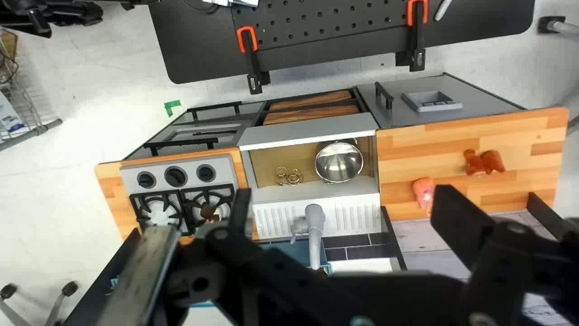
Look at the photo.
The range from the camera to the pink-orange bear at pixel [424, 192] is 0.78 m.
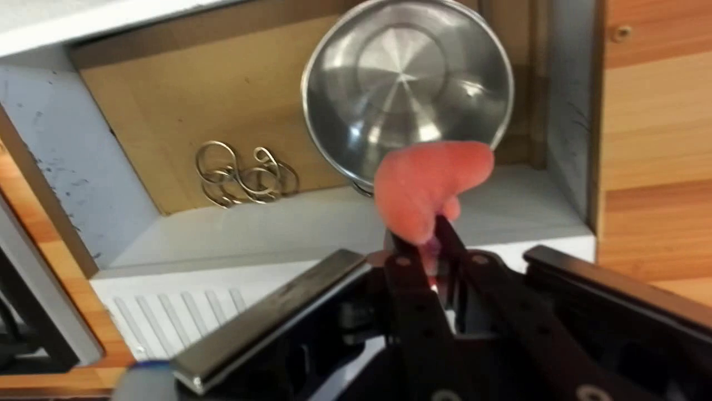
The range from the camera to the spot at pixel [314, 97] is 0.25 m.
